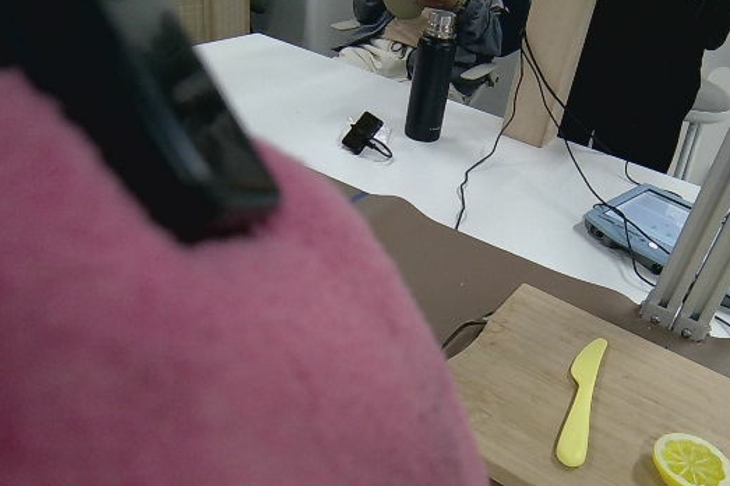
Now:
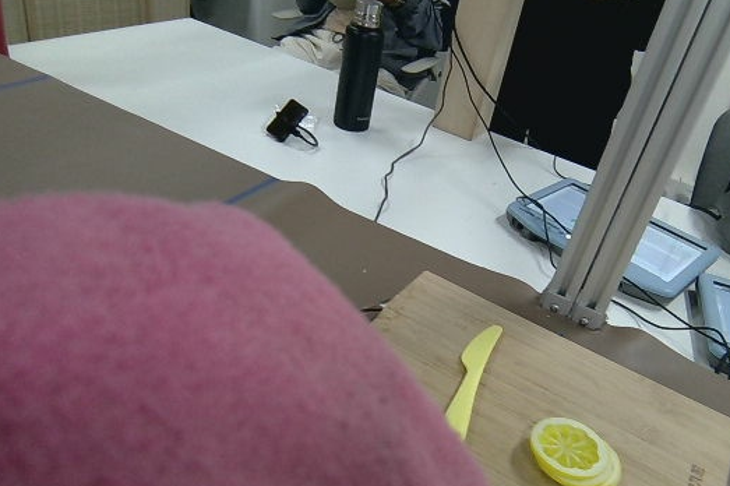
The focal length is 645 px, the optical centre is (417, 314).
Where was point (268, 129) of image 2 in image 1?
[344, 141]
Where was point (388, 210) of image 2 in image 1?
[467, 219]
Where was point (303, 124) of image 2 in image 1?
[378, 136]
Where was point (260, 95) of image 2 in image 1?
[333, 108]
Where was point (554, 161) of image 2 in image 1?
[626, 166]
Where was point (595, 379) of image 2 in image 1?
[706, 392]
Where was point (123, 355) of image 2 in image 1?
moved
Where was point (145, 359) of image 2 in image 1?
moved
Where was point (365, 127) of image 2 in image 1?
[436, 137]
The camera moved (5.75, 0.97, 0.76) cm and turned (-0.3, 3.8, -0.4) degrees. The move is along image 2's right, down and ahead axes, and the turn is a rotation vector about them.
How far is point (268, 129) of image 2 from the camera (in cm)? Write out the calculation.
In image 1: (344, 141)
Lens distortion: small
Without the rotation = (344, 141) rotated by (0.3, -3.8, 0.4) degrees = (301, 135)
Disparity in x = 301 - 268 = 33 px
Pixels from centre = 301 - 417 = -116 px
Depth = (focal length * move right - pixels from centre * move ahead) / disparity = (645 * 5.75 - (-116) * 0.76) / 33 = (3708.75 - (-88.16)) / 33 = 3796.91 / 33 = 115.1 cm
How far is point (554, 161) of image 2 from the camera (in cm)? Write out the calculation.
In image 1: (626, 166)
Lens distortion: small
Without the rotation = (626, 166) rotated by (0.3, -3.8, 0.4) degrees = (581, 167)
Disparity in x = 581 - 554 = 27 px
Pixels from centre = 581 - 417 = 164 px
Depth = (focal length * move right - pixels from centre * move ahead) / disparity = (645 * 5.75 - 164 * 0.76) / 27 = (3708.75 - 124.64) / 27 = 3584.11 / 27 = 132.7 cm
